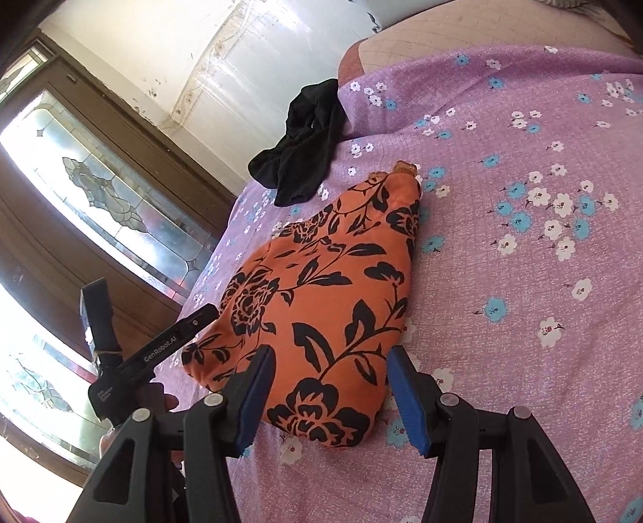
Let me know the depth of the purple flowered bedsheet at pixel 533,279. I need it in centimetres. Answer in JSON. -> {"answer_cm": 14.4}
How far into the scene is the crumpled black garment at pixel 303,153, counting from the camera in centimetres? Answer in JSON. -> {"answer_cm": 53.5}
From where this photo was taken, how far away is the spot at 306,127 in centimetres? Answer in JSON. -> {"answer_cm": 63.0}
Using depth, how far is the crumpled black garment at pixel 303,153 from the spot at 276,317 in centimetres? Answer in JSON. -> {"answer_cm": 42.5}
What's the camera's distance to the spot at 420,463 in centimetres? Answer in JSON. -> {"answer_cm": 11.8}
What depth would a depth sensor at the camera report for the spot at 276,317 in centimetres? Answer in JSON. -> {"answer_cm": 22.3}
